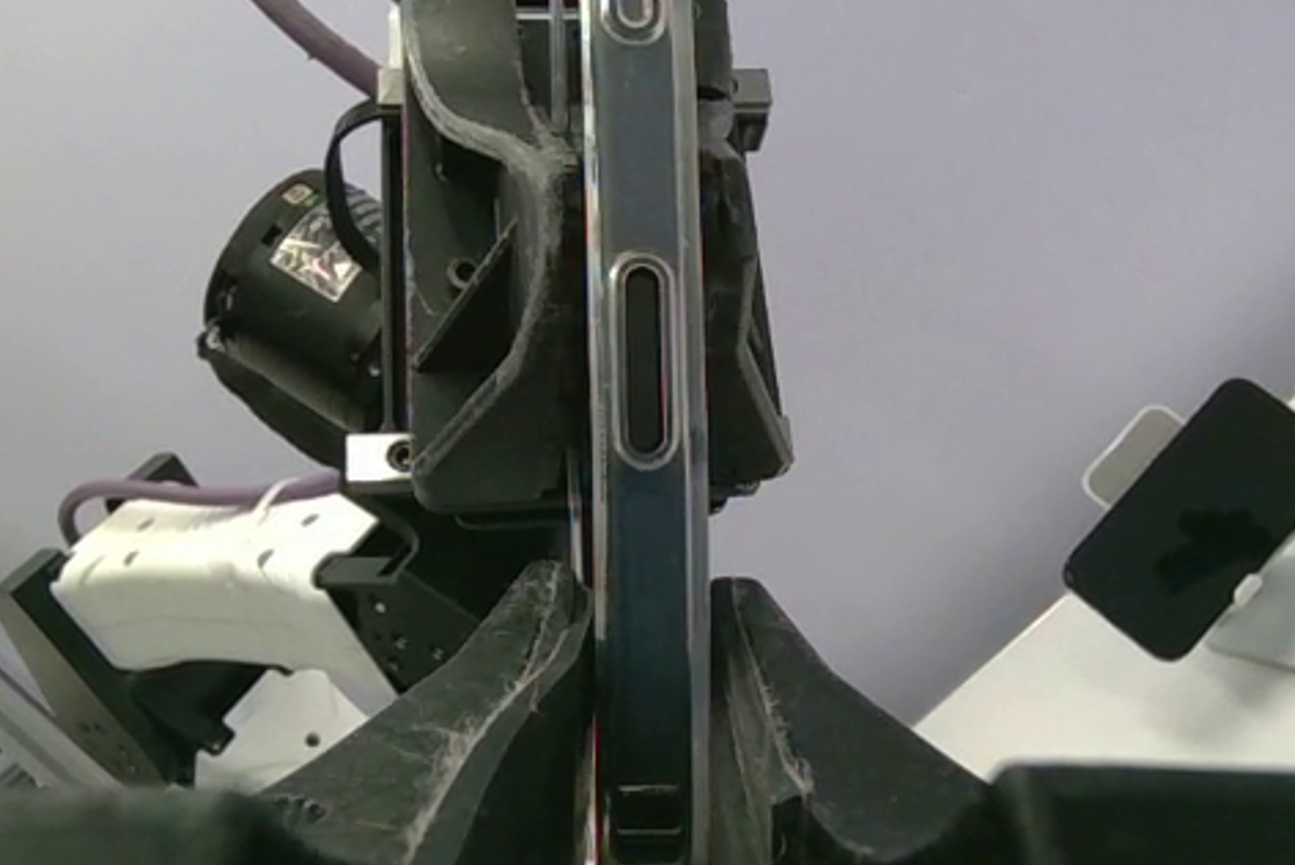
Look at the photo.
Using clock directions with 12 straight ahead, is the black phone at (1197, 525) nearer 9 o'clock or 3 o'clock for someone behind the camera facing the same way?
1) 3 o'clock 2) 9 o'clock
1)

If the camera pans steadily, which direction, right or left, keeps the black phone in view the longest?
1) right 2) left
1)

